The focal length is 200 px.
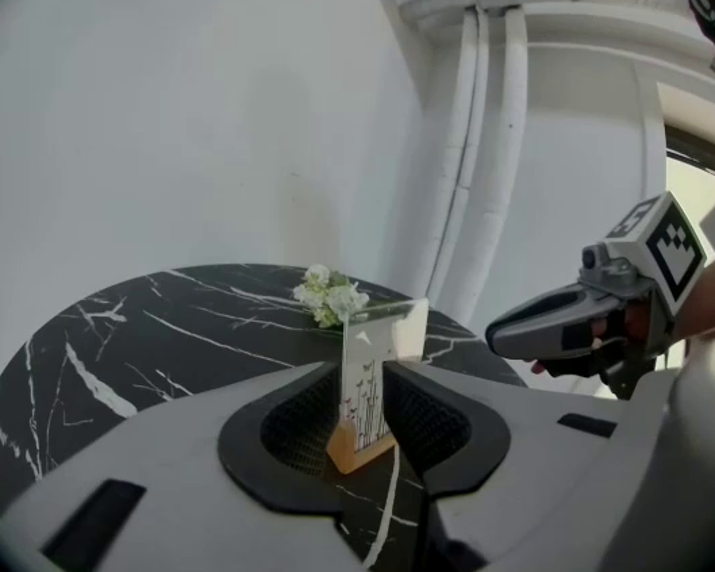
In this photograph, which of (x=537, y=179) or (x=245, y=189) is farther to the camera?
(x=537, y=179)

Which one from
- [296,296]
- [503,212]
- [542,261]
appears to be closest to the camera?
[296,296]

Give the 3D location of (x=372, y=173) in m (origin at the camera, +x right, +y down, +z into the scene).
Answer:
(0.061, -0.456, 0.754)

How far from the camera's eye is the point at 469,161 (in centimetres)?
56.3

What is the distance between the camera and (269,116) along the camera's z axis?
43.2cm

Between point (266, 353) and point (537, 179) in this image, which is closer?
point (266, 353)

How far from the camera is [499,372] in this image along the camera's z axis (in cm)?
30.4

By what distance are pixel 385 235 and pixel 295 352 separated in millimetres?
784

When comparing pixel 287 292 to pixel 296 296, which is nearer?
pixel 296 296

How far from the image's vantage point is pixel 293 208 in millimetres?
602

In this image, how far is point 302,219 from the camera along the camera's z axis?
0.64m

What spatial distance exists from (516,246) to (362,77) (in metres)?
0.88

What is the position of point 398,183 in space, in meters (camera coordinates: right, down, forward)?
(0.192, -0.480, 0.872)

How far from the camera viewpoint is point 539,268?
621 millimetres

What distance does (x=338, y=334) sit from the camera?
34.1 cm

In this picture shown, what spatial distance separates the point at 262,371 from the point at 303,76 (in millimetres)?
763

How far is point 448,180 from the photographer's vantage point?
62.4 cm

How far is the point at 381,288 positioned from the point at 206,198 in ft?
1.77

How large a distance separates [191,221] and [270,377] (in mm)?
541

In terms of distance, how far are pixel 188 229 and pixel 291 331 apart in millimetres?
399

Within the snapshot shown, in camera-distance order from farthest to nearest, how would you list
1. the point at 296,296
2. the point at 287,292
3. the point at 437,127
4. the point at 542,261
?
the point at 437,127
the point at 542,261
the point at 287,292
the point at 296,296

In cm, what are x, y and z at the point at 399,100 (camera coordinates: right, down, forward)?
(18.9, -81.7, 68.3)

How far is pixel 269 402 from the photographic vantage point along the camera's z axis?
0.07m
